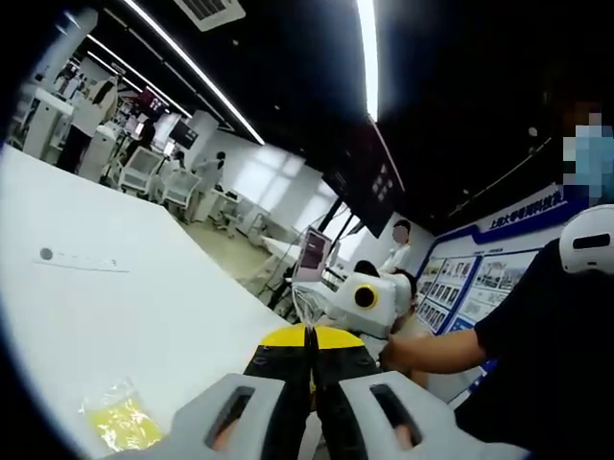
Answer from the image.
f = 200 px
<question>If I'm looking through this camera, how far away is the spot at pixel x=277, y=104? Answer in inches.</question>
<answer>133.4 in</answer>
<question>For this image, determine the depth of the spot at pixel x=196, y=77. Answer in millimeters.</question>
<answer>3274 mm</answer>
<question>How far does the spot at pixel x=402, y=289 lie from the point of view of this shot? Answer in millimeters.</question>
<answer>213 mm</answer>
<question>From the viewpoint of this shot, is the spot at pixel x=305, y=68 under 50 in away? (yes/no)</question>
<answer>no</answer>
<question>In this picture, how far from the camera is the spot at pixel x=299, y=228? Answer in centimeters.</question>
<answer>481.7 cm</answer>
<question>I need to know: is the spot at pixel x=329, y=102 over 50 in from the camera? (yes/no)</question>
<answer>yes</answer>
